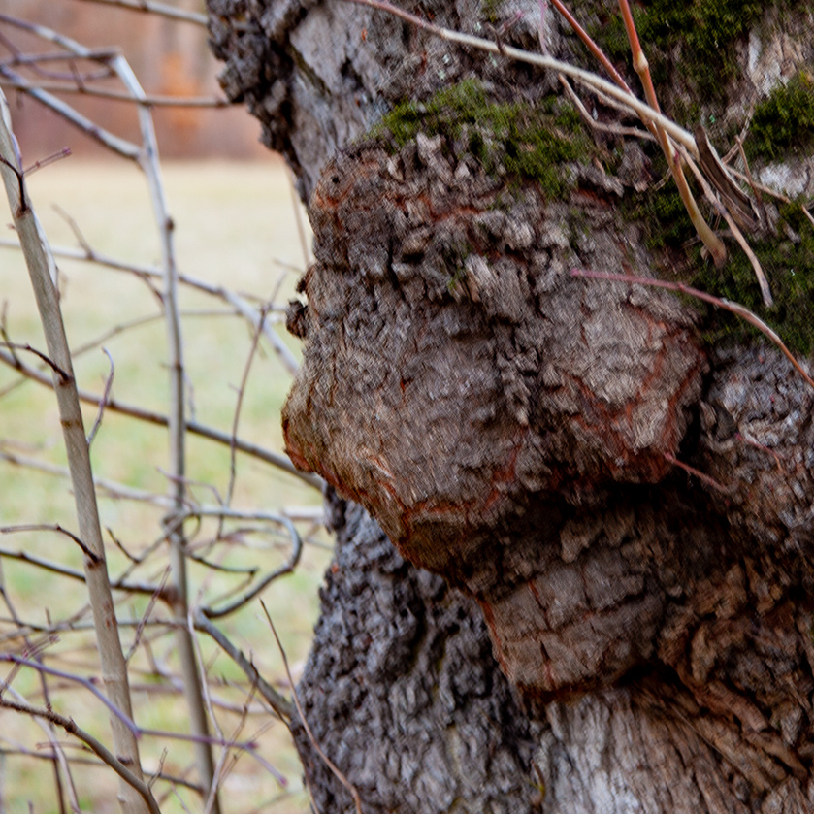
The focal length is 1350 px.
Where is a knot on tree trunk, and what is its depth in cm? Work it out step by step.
Location: (492, 391)
Opposite edges: (388, 141), (609, 678)
Size in pixels = √((609 − 388)² + (678 − 141)²) = 581 px
Actual size ≈ 30.0 cm
Depth = focal length × actual size ÷ size in pixels = 1350 × 30.0 ÷ 581 = 69.7 cm
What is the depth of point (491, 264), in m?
0.68
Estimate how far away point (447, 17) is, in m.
0.75
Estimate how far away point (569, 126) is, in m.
0.71
